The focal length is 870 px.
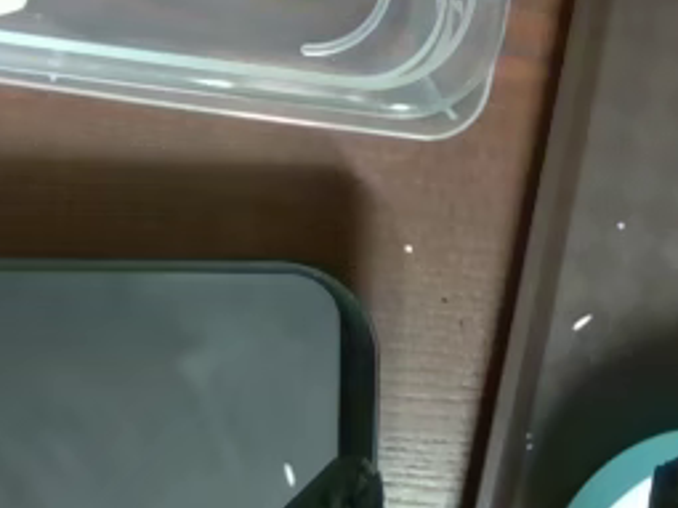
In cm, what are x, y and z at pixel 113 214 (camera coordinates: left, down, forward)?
(6.3, -1.2, 26.5)

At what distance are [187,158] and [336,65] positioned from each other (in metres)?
0.051

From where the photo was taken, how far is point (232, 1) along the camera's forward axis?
10.02 inches

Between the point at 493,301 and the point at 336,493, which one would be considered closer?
the point at 336,493

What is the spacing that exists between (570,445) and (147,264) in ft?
0.458

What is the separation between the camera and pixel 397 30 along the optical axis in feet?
0.835

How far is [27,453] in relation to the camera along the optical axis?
0.273m

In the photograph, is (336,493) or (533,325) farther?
(533,325)

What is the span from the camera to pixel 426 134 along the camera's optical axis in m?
0.259

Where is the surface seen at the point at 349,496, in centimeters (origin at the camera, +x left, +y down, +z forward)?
(-0.1, 2.3, 8.4)

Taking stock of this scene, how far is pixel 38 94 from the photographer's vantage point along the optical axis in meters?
0.260

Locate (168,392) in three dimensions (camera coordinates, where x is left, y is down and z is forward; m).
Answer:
(0.048, 0.040, 0.270)

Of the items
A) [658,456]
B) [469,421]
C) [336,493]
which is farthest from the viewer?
[469,421]

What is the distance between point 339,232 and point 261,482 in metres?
0.078

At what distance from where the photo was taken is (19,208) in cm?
26.5

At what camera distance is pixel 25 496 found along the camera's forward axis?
275 millimetres

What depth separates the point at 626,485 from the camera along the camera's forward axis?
243 mm

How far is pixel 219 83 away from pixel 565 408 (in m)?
0.144

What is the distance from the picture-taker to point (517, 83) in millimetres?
257

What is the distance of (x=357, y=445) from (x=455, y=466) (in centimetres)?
3.2

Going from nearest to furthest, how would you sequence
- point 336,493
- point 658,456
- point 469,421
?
1. point 336,493
2. point 658,456
3. point 469,421

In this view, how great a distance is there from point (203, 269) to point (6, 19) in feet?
0.286
